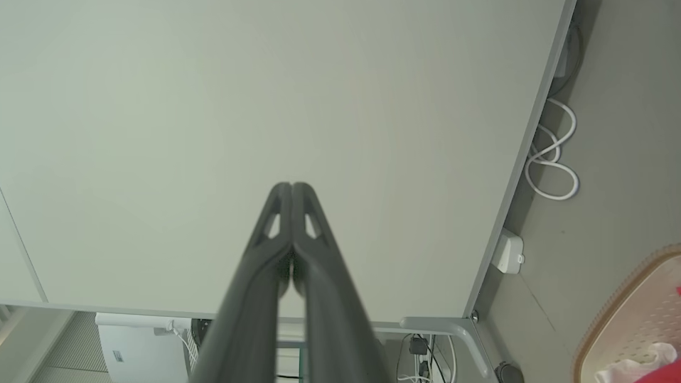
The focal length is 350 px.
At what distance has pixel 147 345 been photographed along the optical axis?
107.1cm

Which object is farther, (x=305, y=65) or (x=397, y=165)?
(x=397, y=165)

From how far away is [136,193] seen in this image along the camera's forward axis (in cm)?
74.3

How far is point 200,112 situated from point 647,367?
30.91 inches

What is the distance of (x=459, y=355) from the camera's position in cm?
123.0

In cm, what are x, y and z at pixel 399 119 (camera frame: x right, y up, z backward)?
(11.5, 14.6, -70.7)

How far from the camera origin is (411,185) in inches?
31.08

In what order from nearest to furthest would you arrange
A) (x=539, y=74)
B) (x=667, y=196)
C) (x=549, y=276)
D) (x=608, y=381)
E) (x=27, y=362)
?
(x=608, y=381)
(x=667, y=196)
(x=539, y=74)
(x=549, y=276)
(x=27, y=362)

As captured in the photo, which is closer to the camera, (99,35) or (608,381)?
(608,381)

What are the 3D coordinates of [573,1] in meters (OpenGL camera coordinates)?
(0.405, 0.332, -0.624)

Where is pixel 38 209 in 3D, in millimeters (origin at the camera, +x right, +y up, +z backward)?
(-725, -47, -741)

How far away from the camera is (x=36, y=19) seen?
0.536m

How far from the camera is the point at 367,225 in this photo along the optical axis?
2.746ft

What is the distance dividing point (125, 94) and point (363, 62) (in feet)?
1.535

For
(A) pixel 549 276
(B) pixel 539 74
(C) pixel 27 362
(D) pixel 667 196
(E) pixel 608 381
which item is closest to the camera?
(E) pixel 608 381

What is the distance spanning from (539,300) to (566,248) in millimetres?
152

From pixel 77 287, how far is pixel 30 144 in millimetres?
434

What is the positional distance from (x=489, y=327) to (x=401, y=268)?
0.342 metres

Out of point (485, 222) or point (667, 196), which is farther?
point (485, 222)

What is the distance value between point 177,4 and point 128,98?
0.210 metres

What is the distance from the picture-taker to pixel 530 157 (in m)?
0.843

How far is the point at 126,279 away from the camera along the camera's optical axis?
875mm

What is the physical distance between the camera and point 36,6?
1.729ft
